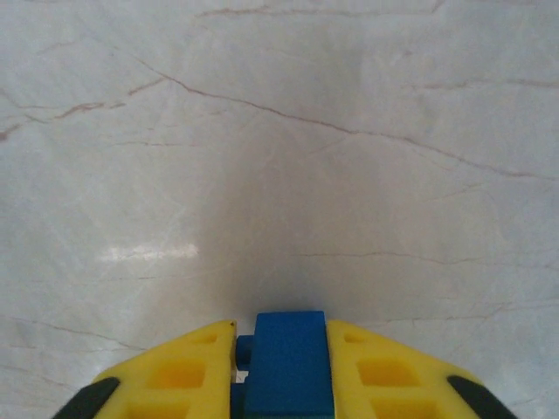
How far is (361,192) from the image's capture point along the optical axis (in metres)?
0.086

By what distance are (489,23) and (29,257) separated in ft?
0.425

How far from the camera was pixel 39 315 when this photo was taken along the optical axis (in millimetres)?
106

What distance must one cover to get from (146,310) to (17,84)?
0.222ft

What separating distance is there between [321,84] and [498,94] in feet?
0.129

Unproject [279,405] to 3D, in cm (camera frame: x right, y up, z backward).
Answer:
(0.1, -3.9, -6.8)

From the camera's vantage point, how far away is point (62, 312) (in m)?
0.105

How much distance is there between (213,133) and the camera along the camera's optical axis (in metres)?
0.082

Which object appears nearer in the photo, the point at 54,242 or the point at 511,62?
the point at 511,62

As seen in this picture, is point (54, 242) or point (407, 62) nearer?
point (407, 62)

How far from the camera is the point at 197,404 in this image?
0.185 feet

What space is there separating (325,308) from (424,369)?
0.036 meters

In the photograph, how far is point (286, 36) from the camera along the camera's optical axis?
73mm

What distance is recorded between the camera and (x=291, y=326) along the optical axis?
0.092 m

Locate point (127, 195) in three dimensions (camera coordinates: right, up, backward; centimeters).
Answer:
(-3.8, 0.4, -8.9)

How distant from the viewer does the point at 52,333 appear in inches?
4.27
